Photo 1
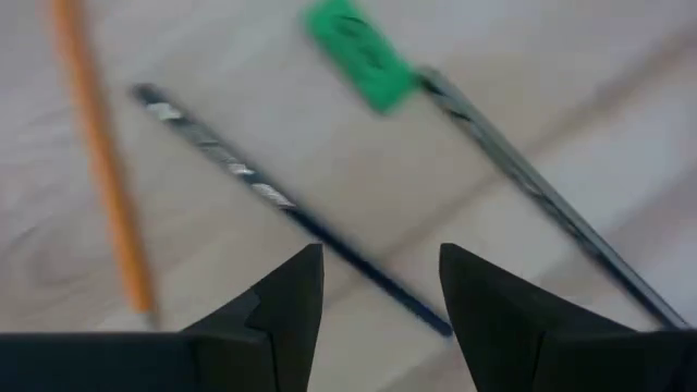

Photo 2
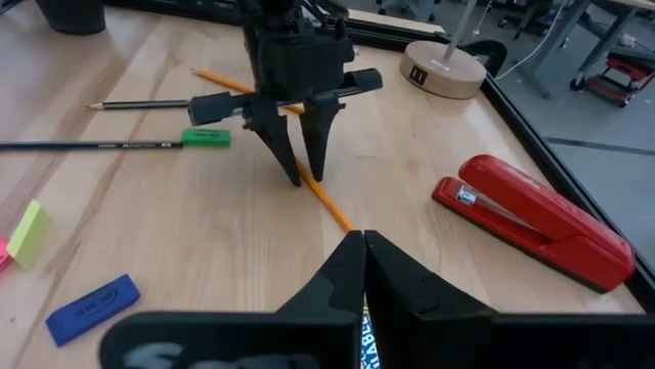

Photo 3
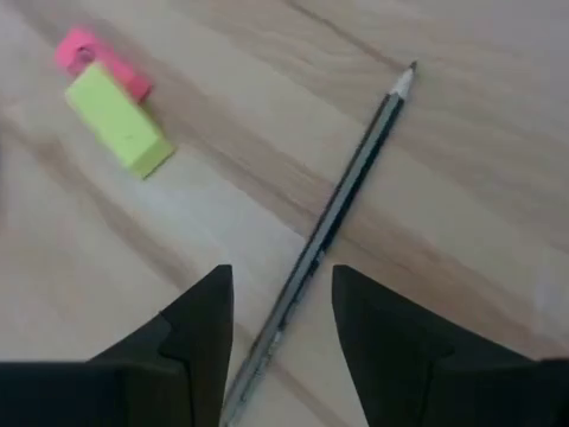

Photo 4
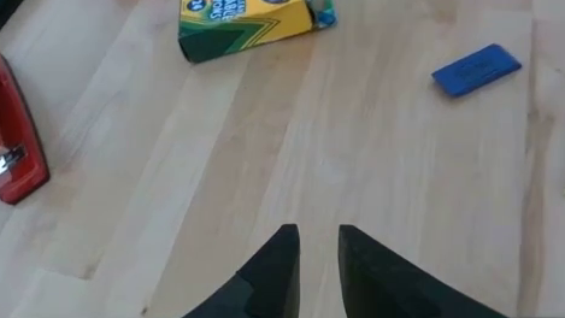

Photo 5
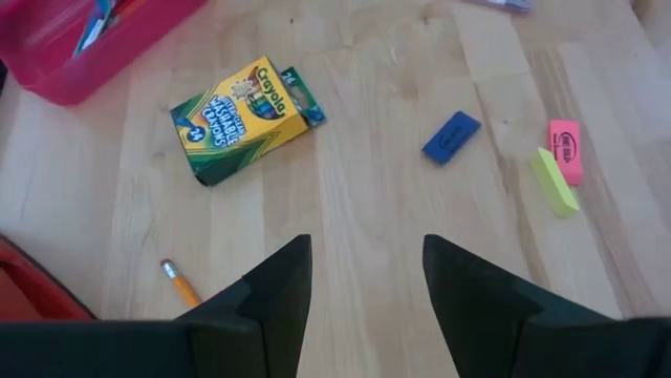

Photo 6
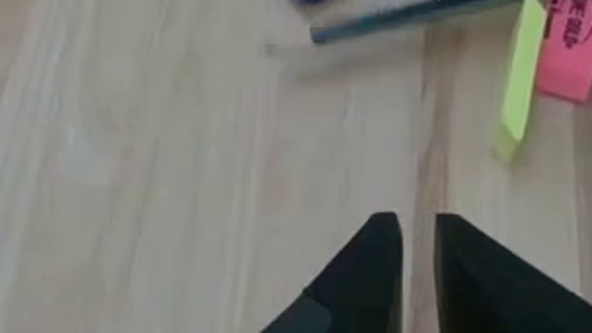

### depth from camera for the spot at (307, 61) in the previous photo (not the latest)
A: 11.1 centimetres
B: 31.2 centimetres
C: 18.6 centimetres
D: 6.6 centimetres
B: 31.2 centimetres

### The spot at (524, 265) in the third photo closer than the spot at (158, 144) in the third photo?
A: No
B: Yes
B: Yes

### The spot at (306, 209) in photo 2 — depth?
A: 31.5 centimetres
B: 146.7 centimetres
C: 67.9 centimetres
A: 31.5 centimetres

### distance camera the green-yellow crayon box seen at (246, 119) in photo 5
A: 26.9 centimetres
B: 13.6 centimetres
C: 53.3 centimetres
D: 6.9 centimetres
A: 26.9 centimetres

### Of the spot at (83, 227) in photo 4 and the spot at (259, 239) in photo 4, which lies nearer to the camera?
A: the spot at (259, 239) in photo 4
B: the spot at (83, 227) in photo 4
A: the spot at (259, 239) in photo 4

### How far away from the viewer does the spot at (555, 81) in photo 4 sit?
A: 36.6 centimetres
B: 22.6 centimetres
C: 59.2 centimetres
B: 22.6 centimetres

